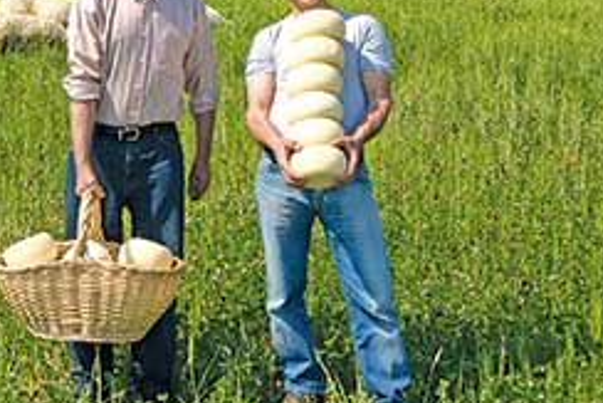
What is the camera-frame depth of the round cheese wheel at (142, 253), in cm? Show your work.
Edges: (119, 249), (174, 259)
True size across the line of sight ≈ 22.7 cm
Size in the image = √((174 − 119)² + (259 − 249)²) = 56 px
Focal length ≈ 1050 px
Distance from the camera = focal length × true size ÷ size in the image = 1050 × 22.7 ÷ 56 = 425.6 cm
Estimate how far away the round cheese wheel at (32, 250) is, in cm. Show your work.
Edges: (1, 262), (58, 243)
True size across the line of sight ≈ 24.9 cm
Size in the image = √((58 − 1)² + (262 − 243)²) = 60 px
Distance from the camera = focal length × true size ÷ size in the image = 1050 × 24.9 ÷ 60 = 435.8 cm
